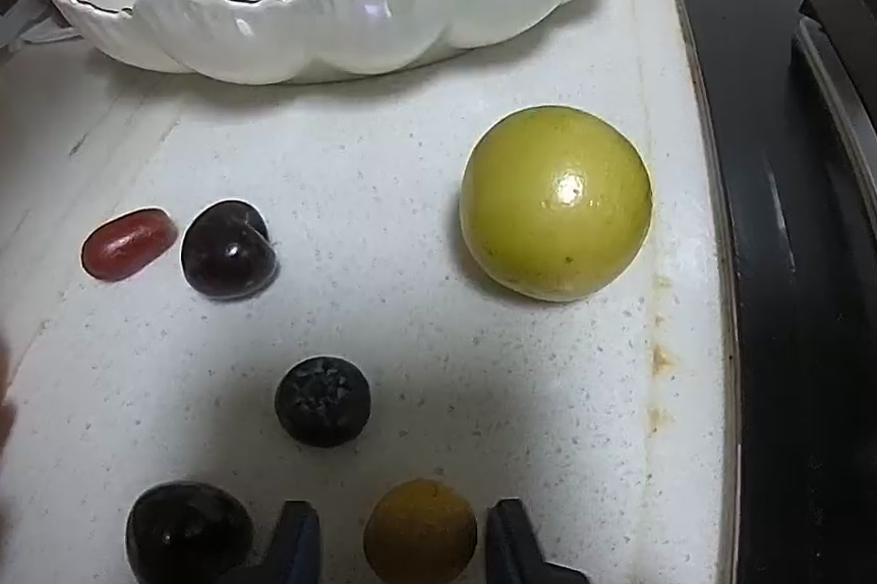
* **the yellow-green round fruit at x=553, y=192 grip opening:** 4cm
* **spatial distance the yellow-green round fruit at x=553, y=192 to the small brown-yellow fruit at x=423, y=528:** 8cm
